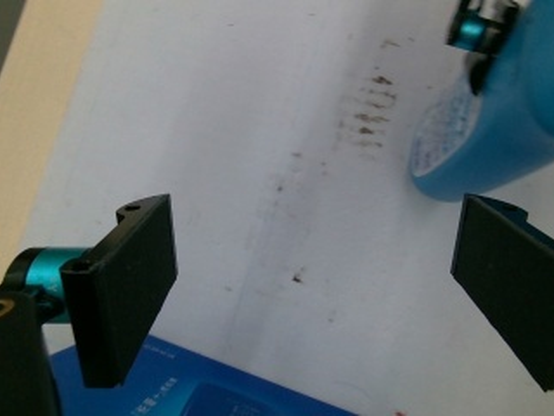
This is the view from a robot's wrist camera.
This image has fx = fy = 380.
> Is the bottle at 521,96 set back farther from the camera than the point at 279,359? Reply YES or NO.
NO
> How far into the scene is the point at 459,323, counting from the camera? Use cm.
It's 29.4 cm away.
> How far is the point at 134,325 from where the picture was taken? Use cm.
The depth is 8.2 cm.
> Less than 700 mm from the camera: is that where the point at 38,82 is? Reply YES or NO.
YES
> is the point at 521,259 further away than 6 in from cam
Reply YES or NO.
NO
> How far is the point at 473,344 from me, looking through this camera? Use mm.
292 mm or so.
